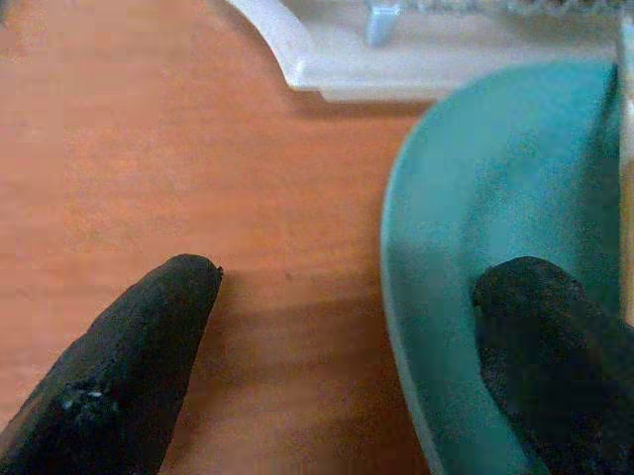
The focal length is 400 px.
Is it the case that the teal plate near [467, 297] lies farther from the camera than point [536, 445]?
yes
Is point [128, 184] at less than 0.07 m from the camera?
no
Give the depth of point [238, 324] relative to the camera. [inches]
4.1 in
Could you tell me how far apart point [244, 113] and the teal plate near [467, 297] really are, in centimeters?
11.4 cm
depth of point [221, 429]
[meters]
0.090 m
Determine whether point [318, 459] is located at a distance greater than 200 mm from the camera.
no
